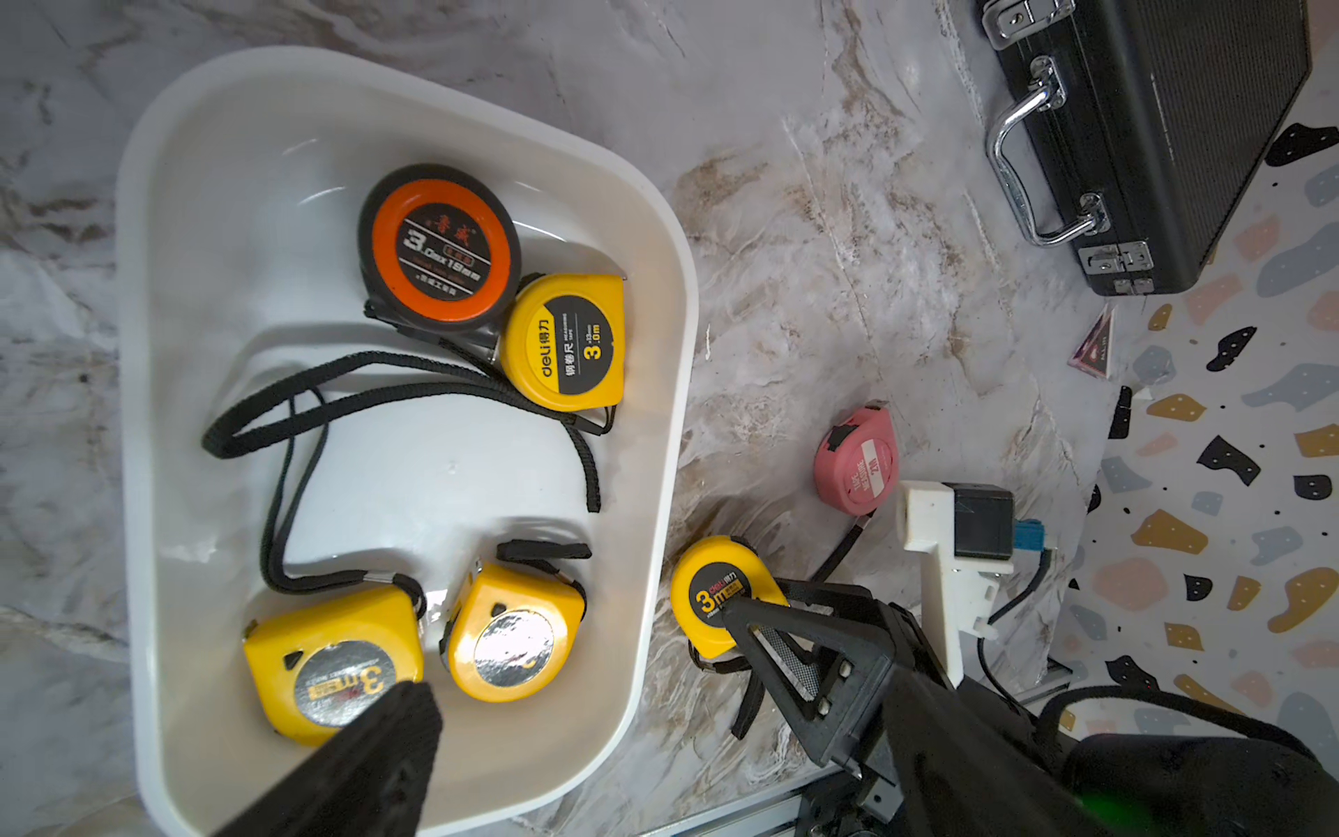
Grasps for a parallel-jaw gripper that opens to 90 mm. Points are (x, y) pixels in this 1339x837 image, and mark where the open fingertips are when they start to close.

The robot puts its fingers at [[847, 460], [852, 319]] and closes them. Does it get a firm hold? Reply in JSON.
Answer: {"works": false, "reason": "finger_hits_object"}

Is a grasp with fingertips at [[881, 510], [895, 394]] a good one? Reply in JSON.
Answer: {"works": false, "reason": "slips"}

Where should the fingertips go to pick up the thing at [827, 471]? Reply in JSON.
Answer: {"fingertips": [[829, 517], [875, 384]]}

